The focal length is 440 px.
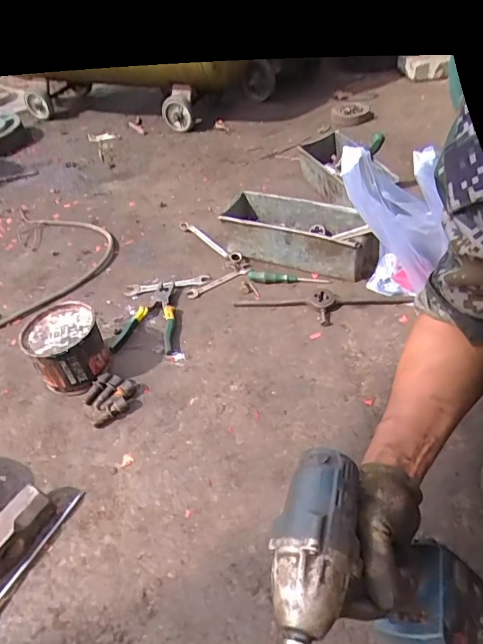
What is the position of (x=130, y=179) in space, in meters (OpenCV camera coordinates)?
(-0.288, -0.367, 1.144)

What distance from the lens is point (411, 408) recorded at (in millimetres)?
450

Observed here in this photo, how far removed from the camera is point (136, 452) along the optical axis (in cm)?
65.0

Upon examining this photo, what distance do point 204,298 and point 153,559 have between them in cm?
46.8

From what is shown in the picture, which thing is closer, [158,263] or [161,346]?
[161,346]

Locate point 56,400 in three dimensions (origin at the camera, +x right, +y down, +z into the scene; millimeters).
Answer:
(-311, 131, 744)

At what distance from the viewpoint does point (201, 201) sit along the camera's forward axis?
3.434 feet

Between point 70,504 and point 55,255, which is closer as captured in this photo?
point 70,504

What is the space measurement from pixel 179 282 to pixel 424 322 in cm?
52.3

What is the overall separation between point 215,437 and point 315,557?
348 millimetres

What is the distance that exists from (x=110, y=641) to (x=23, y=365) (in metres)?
0.493

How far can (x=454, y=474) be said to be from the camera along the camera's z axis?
1.875 ft

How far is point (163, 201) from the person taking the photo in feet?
3.475

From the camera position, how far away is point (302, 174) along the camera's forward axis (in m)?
1.098

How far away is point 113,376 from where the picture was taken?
0.720 metres

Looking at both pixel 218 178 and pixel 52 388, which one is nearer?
pixel 52 388

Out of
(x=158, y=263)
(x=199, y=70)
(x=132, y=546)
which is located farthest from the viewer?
(x=199, y=70)

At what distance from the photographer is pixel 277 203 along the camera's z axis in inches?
35.65

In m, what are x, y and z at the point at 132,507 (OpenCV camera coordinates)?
(-0.146, 0.248, 0.594)

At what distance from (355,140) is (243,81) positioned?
1.169 feet

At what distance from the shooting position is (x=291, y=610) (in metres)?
0.304

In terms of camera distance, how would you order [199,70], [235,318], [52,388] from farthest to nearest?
[199,70], [235,318], [52,388]

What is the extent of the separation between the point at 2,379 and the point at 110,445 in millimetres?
266
